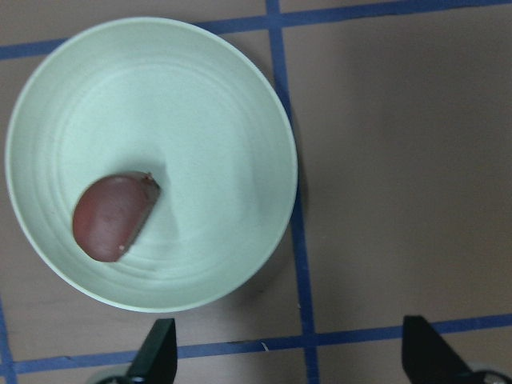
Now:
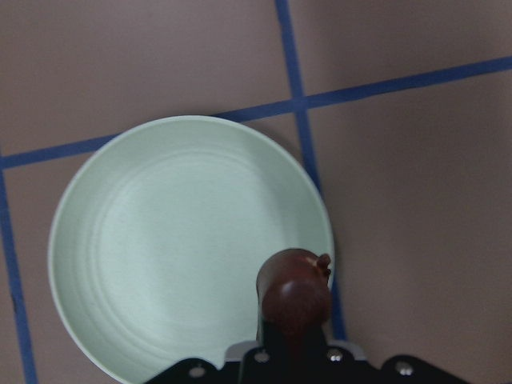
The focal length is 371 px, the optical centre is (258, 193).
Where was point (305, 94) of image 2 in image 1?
[280, 10]
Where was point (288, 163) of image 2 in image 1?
[257, 79]
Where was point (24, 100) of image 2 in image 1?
out of view
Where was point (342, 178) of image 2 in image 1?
[311, 101]
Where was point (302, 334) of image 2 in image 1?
on the gripper
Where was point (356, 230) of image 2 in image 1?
[321, 155]
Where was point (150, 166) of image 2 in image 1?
[115, 73]
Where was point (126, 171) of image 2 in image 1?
[89, 77]
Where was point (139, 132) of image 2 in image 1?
[104, 33]
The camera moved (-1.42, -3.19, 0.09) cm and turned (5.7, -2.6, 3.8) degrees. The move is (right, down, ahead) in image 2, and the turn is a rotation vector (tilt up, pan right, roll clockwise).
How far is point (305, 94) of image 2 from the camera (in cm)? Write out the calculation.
In image 1: (280, 10)
Lens distortion: small
Without the rotation = (280, 10) rotated by (-5.7, 2.6, -3.8) degrees = (285, 52)
Shift in y = 52 − 94 = -42 px
Pixels from centre = 52 − 193 = -141 px
Depth = (focal length × move down − pixels from centre × move ahead) ÷ shift = (371 × (-3.19) − (-141) × 0.09) ÷ (-42) = (-1183.49 − (-12.69)) ÷ (-42) = -1170.8 ÷ (-42) = 27.9 cm
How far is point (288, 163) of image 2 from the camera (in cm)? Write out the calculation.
In image 1: (257, 79)
Lens distortion: small
Without the rotation = (257, 79) rotated by (-5.7, 2.6, -3.8) degrees = (267, 118)
Shift in y = 118 − 163 = -45 px
Pixels from centre = 118 − 193 = -75 px
Depth = (focal length × move down − pixels from centre × move ahead) ÷ shift = (371 × (-3.19) − (-75) × 0.09) ÷ (-45) = (-1183.49 − (-6.75)) ÷ (-45) = -1176.74 ÷ (-45) = 26.1 cm
